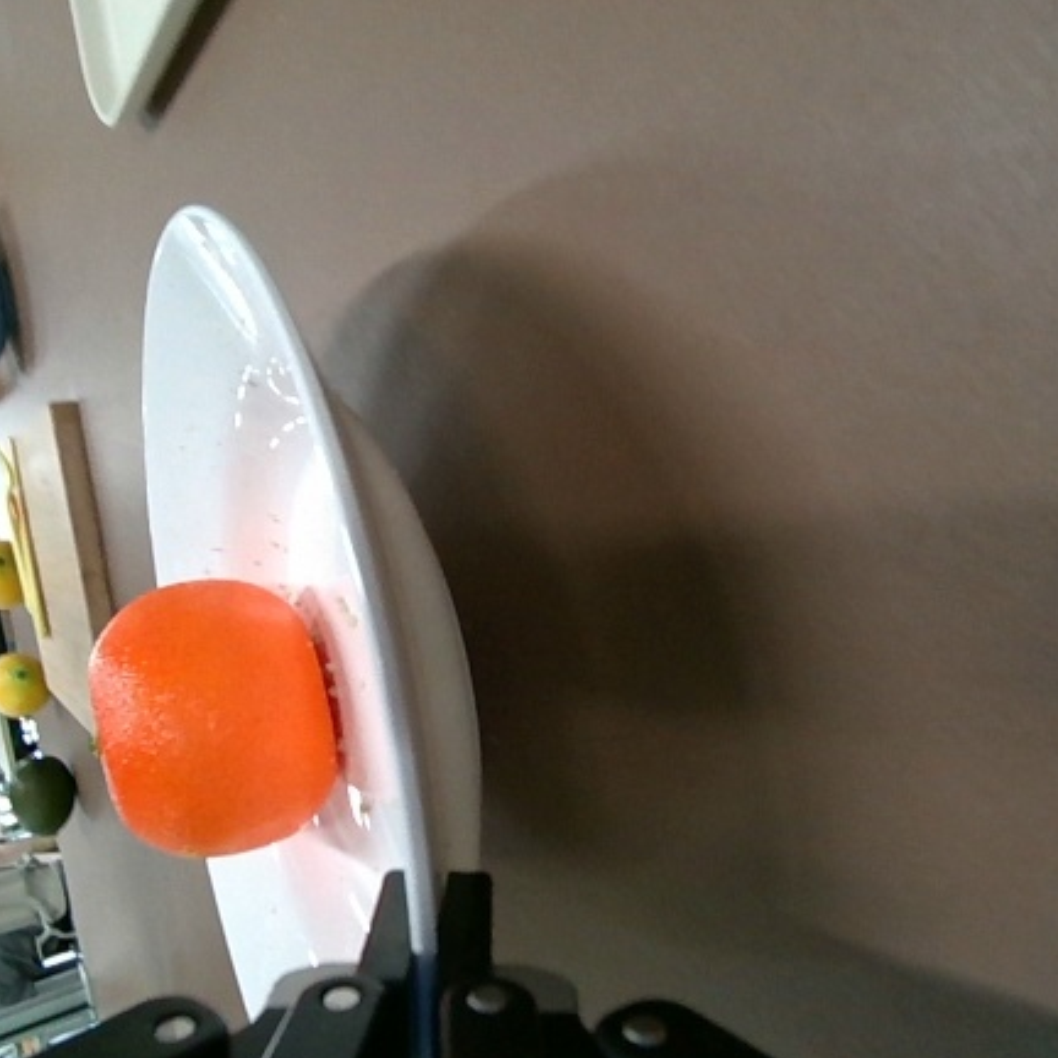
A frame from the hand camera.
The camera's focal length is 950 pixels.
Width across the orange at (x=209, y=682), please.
5.4 centimetres

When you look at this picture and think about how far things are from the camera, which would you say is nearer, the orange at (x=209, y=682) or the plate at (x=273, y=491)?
the orange

